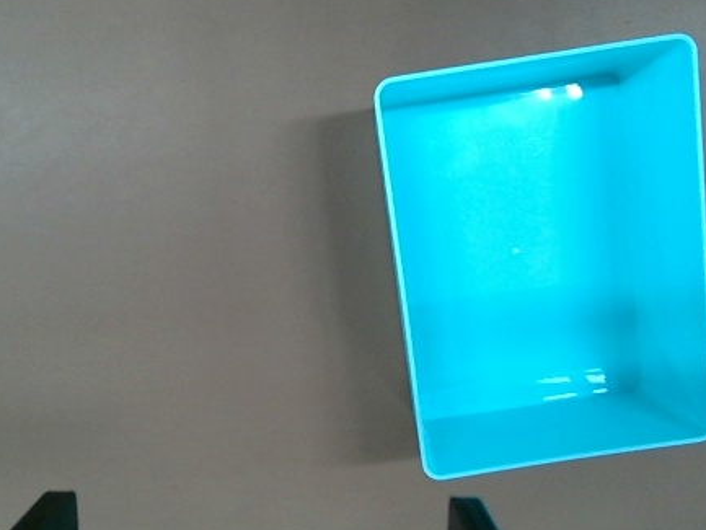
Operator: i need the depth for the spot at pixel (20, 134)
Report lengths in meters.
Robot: Roughly 0.555 meters.
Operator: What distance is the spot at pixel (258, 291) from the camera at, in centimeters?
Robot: Somewhere near 58.8 centimeters.
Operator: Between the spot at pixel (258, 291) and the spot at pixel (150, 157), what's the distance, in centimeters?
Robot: Around 15.7 centimeters.
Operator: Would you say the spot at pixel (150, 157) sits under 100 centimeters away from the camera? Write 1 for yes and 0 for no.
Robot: 1
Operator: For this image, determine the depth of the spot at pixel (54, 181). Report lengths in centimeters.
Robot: 56.3 centimeters, roughly.
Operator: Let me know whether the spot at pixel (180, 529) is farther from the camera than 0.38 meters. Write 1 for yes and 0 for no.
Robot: 1
